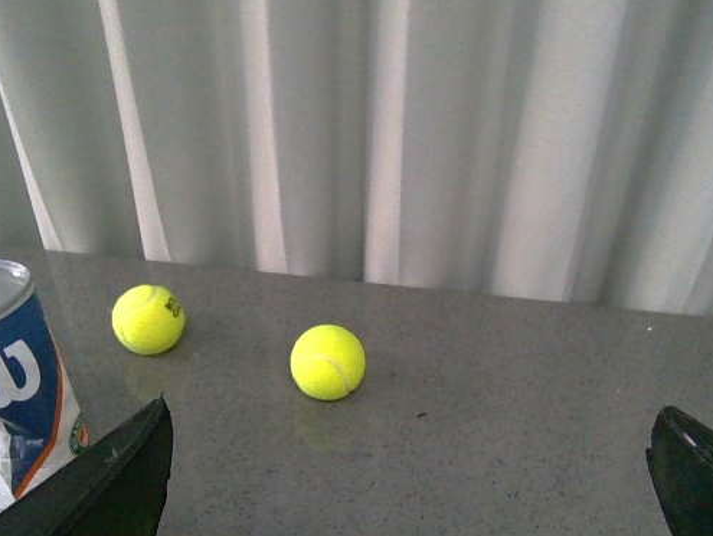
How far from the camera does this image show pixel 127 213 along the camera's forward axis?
762 mm

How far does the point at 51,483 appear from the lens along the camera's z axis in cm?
7.5

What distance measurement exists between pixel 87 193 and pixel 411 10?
0.47 m

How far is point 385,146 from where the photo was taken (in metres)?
0.64

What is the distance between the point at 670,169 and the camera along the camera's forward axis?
61.9 centimetres

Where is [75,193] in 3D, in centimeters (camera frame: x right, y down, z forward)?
(-36.4, -9.6, 74.3)

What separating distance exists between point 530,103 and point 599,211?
15.5 centimetres

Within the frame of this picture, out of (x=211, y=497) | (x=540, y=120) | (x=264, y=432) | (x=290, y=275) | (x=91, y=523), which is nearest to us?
(x=91, y=523)

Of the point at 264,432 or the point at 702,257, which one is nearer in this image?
the point at 264,432

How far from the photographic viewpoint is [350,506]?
16.51 inches

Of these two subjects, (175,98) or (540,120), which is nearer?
(540,120)

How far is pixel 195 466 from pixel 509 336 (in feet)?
1.16

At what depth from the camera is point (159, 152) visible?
2.224 feet

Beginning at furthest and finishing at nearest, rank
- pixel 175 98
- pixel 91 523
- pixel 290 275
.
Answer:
pixel 290 275
pixel 175 98
pixel 91 523

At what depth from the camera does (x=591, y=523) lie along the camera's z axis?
1.342ft

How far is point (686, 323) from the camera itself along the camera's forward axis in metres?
0.66

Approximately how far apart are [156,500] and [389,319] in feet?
1.86

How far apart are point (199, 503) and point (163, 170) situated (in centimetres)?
41.5

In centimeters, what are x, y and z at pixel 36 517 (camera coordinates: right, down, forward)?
(-3.9, 3.1, 6.8)

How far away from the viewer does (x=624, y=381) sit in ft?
1.84

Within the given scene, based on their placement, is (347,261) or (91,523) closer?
(91,523)

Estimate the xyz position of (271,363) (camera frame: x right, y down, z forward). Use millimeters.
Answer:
(-85, 96, 572)

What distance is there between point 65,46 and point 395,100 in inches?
15.03
